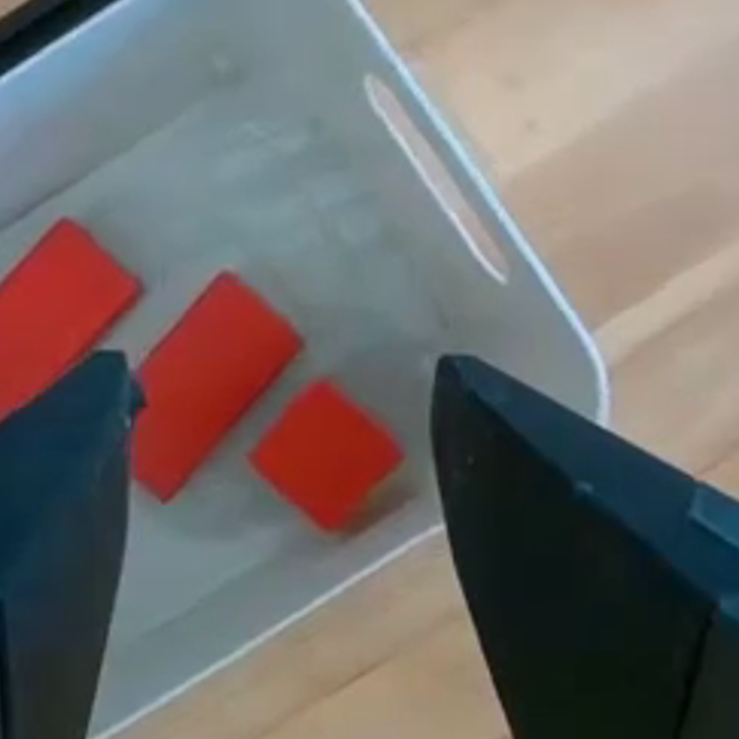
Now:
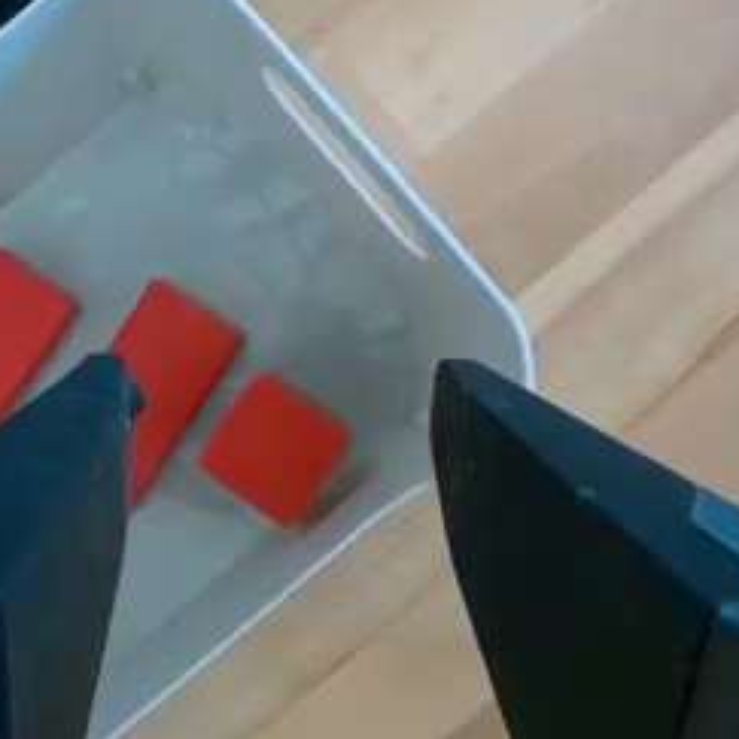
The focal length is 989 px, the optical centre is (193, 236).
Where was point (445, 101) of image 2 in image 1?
[536, 129]
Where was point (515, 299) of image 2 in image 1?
[593, 333]
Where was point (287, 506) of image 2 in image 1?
[331, 512]
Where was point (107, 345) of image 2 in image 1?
[163, 331]
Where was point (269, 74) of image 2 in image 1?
[370, 81]
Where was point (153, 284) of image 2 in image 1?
[221, 275]
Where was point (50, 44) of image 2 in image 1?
[158, 23]
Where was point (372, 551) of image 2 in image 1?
[407, 569]
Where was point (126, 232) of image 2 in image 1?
[200, 220]
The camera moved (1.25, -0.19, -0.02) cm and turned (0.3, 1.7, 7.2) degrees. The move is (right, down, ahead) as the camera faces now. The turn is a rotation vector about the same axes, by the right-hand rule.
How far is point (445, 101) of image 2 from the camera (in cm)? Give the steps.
Match in image 1: (536, 129)
Lens distortion: small
Corrected for the turn = (536, 129) rotated by (-0.3, -1.7, -7.2) degrees = (488, 95)
Parallax in x = 488 - 445 = 43 px
Pixels from centre = 488 - 193 = 295 px
Depth = (focal length * move right - pixels from centre * move ahead) / parallax = (989 * 1.25 - 295 * (-0.02)) / 43 = (1236.25 - (-5.9)) / 43 = 1242.15 / 43 = 28.9 cm
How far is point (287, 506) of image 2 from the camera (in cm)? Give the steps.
Match in image 1: (331, 512)
Lens distortion: small
Corrected for the turn = (331, 512) rotated by (-0.3, -1.7, -7.2) degrees = (335, 499)
Parallax in x = 335 - 287 = 48 px
Pixels from centre = 335 - 193 = 142 px
Depth = (focal length * move right - pixels from centre * move ahead) / parallax = (989 * 1.25 - 142 * (-0.02)) / 48 = (1236.25 - (-2.84)) / 48 = 1239.09 / 48 = 25.8 cm
